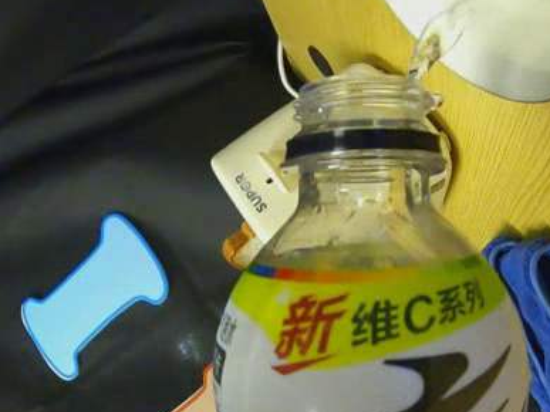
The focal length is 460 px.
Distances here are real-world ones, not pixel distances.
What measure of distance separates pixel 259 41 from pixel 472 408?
841 mm

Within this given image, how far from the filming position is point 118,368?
640 millimetres

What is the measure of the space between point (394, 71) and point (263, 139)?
11.7 cm

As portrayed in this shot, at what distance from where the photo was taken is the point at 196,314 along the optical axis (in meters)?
0.635

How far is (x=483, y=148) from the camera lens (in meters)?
0.282

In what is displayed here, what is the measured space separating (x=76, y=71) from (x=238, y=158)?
58.2 centimetres

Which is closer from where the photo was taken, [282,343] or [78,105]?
[282,343]

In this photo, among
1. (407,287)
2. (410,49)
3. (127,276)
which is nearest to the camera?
(407,287)

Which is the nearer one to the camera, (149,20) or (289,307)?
(289,307)

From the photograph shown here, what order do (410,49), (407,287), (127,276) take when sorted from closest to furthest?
(407,287) → (410,49) → (127,276)

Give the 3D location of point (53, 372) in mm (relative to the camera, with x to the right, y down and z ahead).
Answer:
(-405, 298, 680)

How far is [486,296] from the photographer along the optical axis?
0.224ft

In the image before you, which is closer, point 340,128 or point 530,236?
point 340,128

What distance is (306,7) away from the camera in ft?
1.342

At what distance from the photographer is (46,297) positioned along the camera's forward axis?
0.700m

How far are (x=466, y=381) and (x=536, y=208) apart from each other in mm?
254

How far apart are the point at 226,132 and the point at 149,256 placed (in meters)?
0.246

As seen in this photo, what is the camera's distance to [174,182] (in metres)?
0.690

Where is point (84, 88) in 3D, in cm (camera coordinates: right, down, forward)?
(-35.4, -25.0, 75.8)

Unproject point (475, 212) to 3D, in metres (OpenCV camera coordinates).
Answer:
(0.178, 0.003, 0.380)

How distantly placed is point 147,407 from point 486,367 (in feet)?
2.189

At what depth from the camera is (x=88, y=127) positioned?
74.9 centimetres

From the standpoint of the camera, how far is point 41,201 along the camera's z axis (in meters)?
0.712
